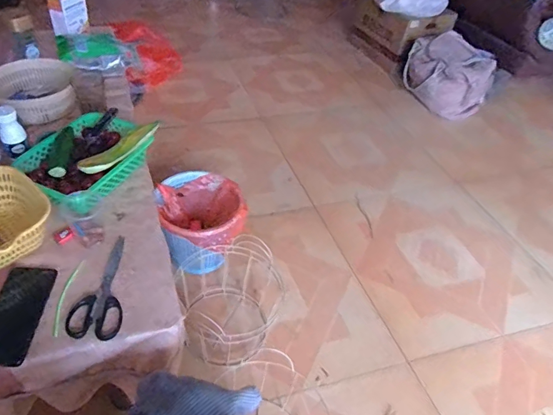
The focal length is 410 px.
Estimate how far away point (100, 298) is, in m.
0.652
